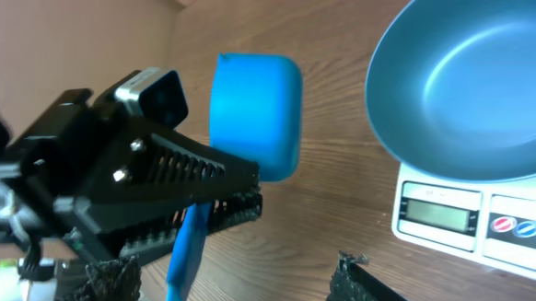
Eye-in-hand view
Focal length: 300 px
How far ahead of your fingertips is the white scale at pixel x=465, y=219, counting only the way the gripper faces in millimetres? The forward distance from the fingertips along the approach axis to the white scale at pixel x=465, y=219 is 154 mm.
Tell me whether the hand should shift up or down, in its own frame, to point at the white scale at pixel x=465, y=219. To aim directly at the white scale at pixel x=465, y=219, the end effector must shift, in its own frame, down.
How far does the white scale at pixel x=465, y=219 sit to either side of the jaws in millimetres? The arm's lateral step to align the jaws with the white scale at pixel x=465, y=219 is 205 mm to the right.
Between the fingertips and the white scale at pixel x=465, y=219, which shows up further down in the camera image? In the camera image, the fingertips appear further down.
